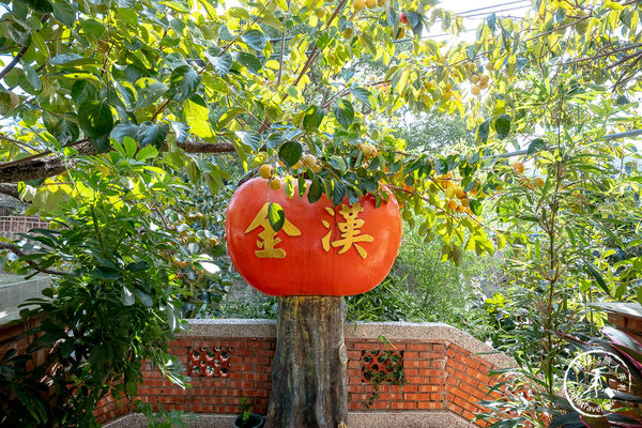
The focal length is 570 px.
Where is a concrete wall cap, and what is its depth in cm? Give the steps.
Pixel: (358, 334)
Edges: (188, 321), (513, 360)
Size in the image = √((513 - 188)² + (360 - 321)²) = 327 px
Actual size ≈ 253.6 cm
Distance from the camera = focal length × actual size / size in the image = 570 × 253.6 / 327 = 442.1 cm
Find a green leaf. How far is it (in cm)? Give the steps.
Pixel: (73, 60)
Edges: (49, 60), (98, 61)
Size in the image = √((98 - 49)² + (61 - 60)²) = 49 px
Actual size ≈ 14.0 cm
Distance from the camera = focal length × actual size / size in the image = 570 × 14.0 / 49 = 162.9 cm
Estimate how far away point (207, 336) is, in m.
4.40
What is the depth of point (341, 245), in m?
2.71
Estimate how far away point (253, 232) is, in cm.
266.9
